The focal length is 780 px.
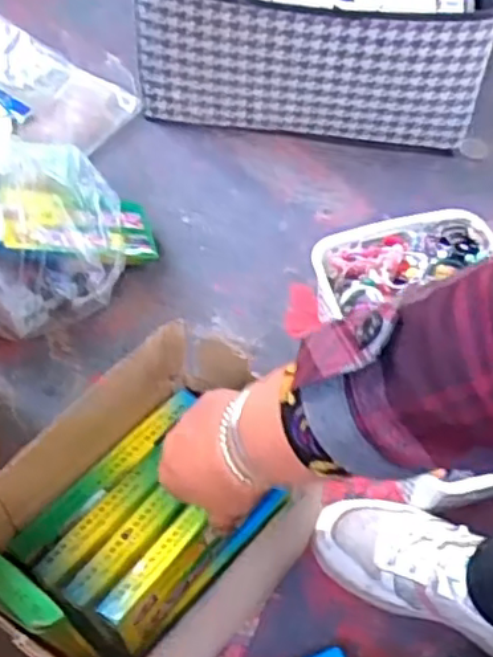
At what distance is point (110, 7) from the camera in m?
1.26

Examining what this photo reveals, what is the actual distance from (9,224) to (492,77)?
0.71 m

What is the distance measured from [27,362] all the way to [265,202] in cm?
34.6

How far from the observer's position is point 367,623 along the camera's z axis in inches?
26.35

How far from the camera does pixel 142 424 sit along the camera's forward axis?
613 millimetres

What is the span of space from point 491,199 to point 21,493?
70.6 centimetres

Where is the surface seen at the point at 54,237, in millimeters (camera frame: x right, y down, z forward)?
(-191, -89, 806)

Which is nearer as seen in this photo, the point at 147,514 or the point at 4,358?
the point at 147,514

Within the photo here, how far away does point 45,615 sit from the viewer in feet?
1.56

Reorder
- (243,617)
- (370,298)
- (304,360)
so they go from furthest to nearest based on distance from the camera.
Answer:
(370,298), (243,617), (304,360)

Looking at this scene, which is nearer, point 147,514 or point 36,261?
point 147,514

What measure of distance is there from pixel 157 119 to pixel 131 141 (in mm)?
44

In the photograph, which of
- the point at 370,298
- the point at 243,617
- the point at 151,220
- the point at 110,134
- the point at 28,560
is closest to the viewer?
the point at 28,560

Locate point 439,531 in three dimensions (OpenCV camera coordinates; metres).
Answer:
(0.163, 0.172, 0.645)

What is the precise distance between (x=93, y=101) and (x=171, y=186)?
0.18 meters

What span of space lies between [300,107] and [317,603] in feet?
2.01

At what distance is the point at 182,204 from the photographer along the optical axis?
97.2cm

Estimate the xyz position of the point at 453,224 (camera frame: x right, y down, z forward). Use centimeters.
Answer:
(21.5, -10.7, 82.4)

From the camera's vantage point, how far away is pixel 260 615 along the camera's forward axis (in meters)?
0.67

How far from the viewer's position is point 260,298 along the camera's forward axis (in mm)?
883

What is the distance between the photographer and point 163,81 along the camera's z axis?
100.3cm

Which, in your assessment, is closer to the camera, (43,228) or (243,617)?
(243,617)

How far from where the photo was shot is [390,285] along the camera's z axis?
76.0 centimetres
